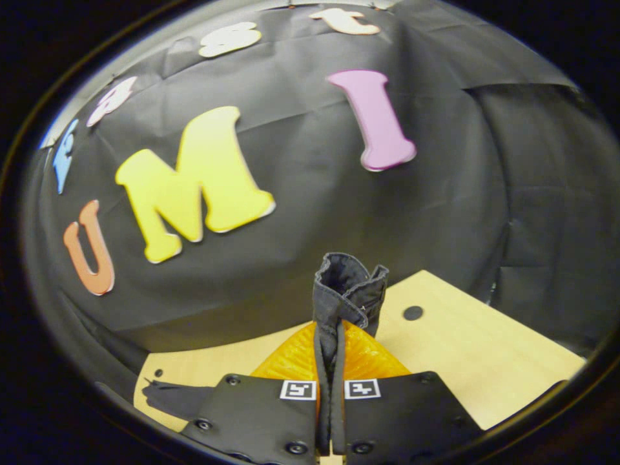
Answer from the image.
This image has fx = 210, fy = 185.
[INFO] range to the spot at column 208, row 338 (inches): 19.3
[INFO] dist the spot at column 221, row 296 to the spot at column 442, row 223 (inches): 25.4
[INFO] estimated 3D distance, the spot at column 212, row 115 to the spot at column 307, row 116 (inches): 8.2
